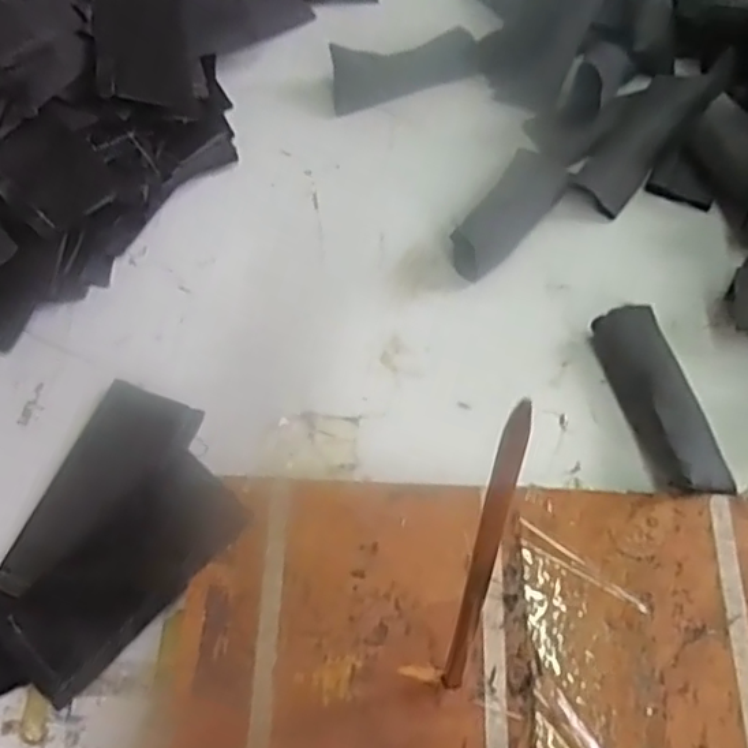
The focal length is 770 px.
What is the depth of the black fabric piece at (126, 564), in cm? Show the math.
Edge pixels: (24, 671), (219, 480)
Physical size ~ 12.8 cm
Size in pixels = sqrt((219 - 24)**2 + (671 - 480)**2) = 273 px
Depth = focal length * physical size / size in pixels = 770 * 12.8 / 273 = 36.1 cm
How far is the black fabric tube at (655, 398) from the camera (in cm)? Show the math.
Edge pixels: (612, 308), (704, 493)
Physical size ~ 10.5 cm
Size in pixels = sqrt((704 - 612)**2 + (493 - 308)**2) = 207 px
Depth = focal length * physical size / size in pixels = 770 * 10.5 / 207 = 39.1 cm
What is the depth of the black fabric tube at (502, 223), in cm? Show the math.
Edge pixels: (552, 159), (459, 275)
Physical size ~ 8.8 cm
Size in pixels = sqrt((552 - 459)**2 + (275 - 159)**2) = 149 px
Depth = focal length * physical size / size in pixels = 770 * 8.8 / 149 = 45.5 cm
